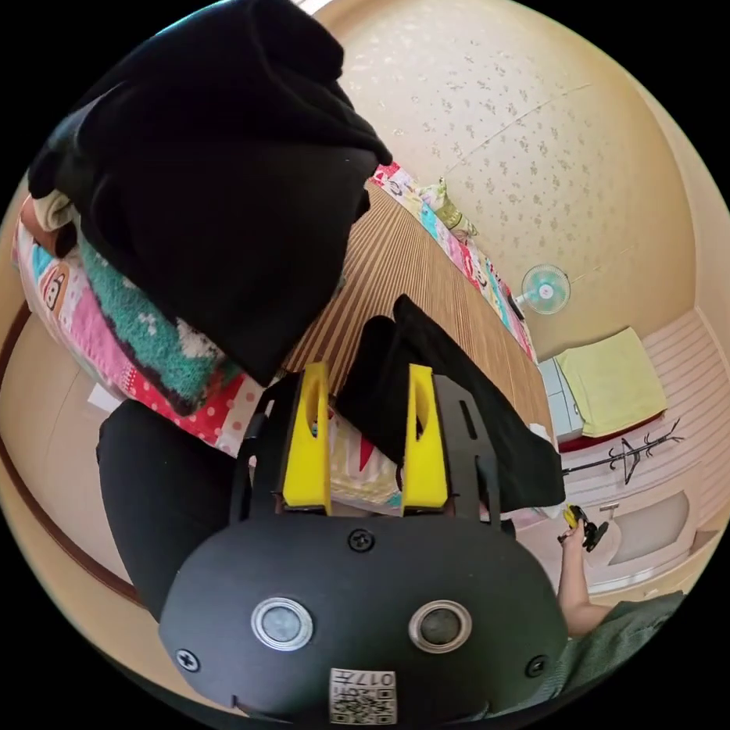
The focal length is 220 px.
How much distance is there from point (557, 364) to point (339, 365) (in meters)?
2.997

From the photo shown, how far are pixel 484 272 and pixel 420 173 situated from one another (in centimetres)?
88.5

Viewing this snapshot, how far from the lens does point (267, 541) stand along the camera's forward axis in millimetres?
43

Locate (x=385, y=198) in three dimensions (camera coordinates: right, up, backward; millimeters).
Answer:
(82, 687, -759)

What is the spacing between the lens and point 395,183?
3.192 feet

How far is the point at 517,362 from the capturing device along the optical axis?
1.029 metres

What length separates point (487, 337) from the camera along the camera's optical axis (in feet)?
2.725

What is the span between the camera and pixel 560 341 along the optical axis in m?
2.021

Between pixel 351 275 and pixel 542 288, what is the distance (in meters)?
1.831

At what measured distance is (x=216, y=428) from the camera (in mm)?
191

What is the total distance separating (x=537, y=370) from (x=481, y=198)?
1.380m

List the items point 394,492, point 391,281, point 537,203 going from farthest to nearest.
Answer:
point 537,203
point 391,281
point 394,492

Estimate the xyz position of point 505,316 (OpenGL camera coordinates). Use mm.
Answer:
(910, 315, -1239)

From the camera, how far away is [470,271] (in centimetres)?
113.7

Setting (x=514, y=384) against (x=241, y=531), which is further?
(x=514, y=384)

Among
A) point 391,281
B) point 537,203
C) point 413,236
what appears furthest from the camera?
point 537,203

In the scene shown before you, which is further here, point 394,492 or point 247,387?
point 394,492

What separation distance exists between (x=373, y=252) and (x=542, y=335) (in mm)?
2575

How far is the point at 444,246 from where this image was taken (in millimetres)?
1018

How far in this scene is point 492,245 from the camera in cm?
154.4

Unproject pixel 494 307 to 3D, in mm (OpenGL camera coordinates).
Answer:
(759, 340, -1138)

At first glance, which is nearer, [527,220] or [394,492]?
[394,492]

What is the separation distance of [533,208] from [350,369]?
203.4 cm
